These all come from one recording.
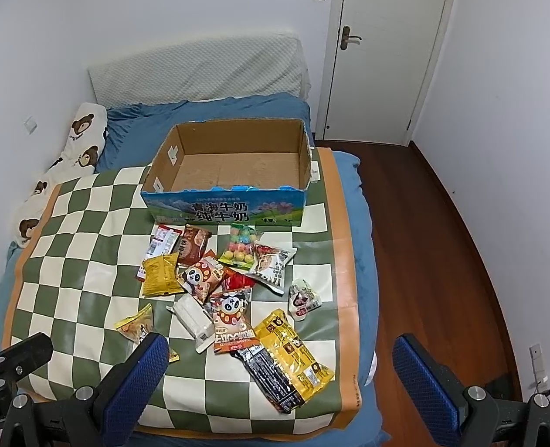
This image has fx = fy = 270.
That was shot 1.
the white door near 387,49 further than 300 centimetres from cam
No.
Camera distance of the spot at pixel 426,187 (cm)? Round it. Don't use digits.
One hundred seventy-nine centimetres.
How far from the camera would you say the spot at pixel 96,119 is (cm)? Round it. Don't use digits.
One hundred twenty-nine centimetres.
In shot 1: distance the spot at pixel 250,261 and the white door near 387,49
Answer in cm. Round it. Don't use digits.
One hundred eighty-two centimetres.
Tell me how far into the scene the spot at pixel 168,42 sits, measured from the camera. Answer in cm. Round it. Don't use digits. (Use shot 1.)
One hundred thirty centimetres.
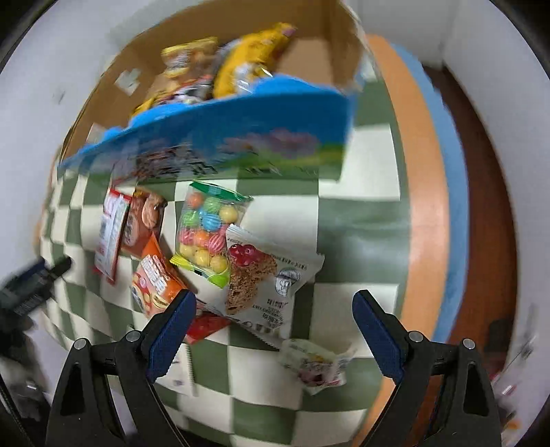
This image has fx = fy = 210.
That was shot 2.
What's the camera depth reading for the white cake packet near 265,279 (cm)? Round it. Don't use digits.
Eighteen centimetres.
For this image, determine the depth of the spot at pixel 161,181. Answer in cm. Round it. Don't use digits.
Twenty-two centimetres.
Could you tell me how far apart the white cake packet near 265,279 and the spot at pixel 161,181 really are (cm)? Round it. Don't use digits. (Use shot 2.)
Seventeen centimetres.
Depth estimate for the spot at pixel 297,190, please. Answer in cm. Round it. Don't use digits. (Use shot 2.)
Nineteen centimetres.
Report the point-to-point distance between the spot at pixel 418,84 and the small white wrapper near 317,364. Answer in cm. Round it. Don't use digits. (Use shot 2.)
Thirty-four centimetres.
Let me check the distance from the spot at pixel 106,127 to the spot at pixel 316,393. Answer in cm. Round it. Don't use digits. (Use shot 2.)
Forty-four centimetres.
